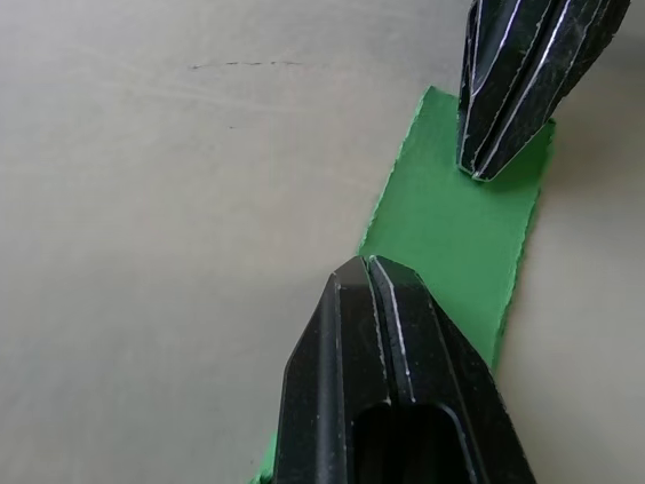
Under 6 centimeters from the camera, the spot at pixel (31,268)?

no

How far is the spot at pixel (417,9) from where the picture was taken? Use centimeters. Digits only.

14.4

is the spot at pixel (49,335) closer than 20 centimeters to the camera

yes

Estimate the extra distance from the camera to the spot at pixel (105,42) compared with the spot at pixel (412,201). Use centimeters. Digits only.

2.1

